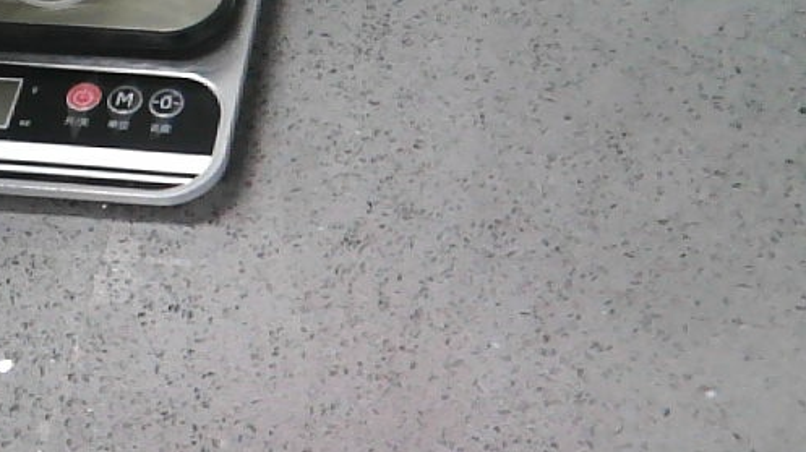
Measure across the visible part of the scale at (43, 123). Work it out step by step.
True span ≈ 6.7 cm
Edges: (43, 10), (43, 195)
Span in the image = 195 - 10 = 185 px
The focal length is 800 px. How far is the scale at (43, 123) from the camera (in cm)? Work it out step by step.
Depth = focal length · true span / span in the image = 800 · 6.7 / 185 = 29.0 cm
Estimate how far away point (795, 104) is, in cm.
29.5
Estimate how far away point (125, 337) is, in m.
0.263
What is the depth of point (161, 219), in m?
0.283
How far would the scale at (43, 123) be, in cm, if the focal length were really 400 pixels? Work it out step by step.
Depth = focal length · true span / span in the image = 400 · 6.7 / 185 = 14.5 cm
